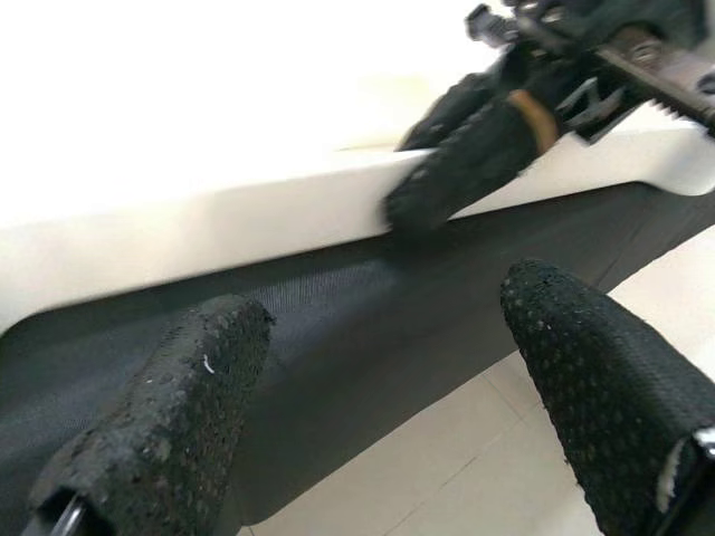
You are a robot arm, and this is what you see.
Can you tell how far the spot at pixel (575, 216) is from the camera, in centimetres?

26.2 centimetres.

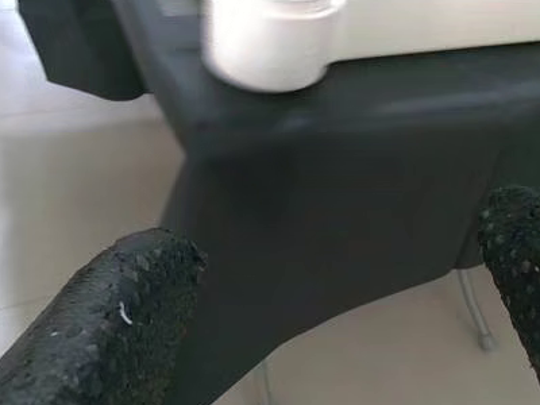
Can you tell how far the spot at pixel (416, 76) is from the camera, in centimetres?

25.7 centimetres.

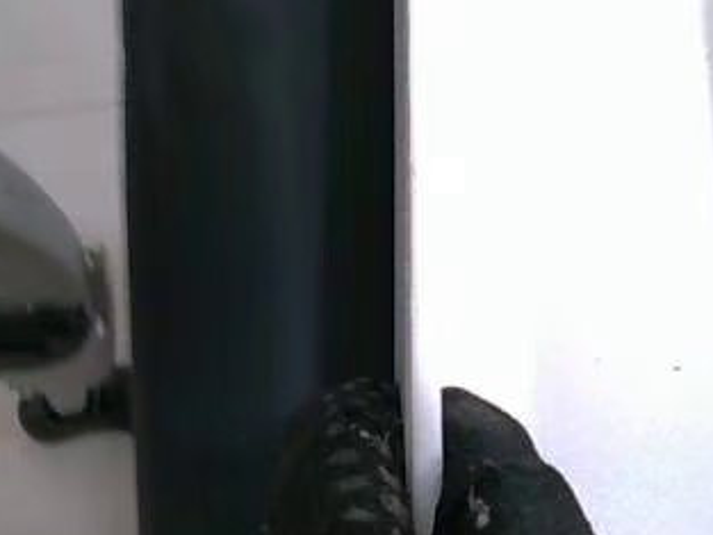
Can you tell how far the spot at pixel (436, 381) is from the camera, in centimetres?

8.6 centimetres.

